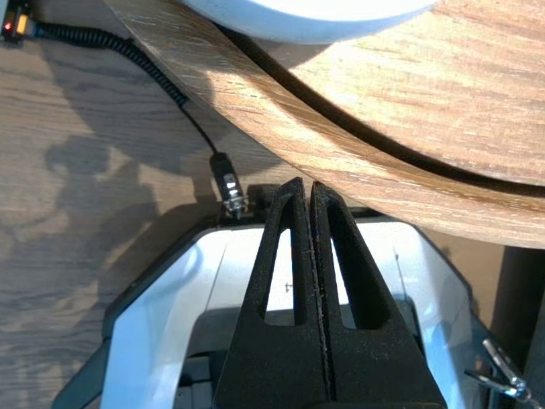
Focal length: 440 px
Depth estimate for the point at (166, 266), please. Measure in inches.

I'd estimate 19.1 in.

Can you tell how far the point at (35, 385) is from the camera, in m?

Looks like 0.721 m.

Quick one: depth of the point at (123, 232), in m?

About 0.701 m from the camera.

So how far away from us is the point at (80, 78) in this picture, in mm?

657 mm or so.

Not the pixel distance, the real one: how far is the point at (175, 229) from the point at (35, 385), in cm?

It comes to 35.2 cm.

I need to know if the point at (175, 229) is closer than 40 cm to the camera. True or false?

false

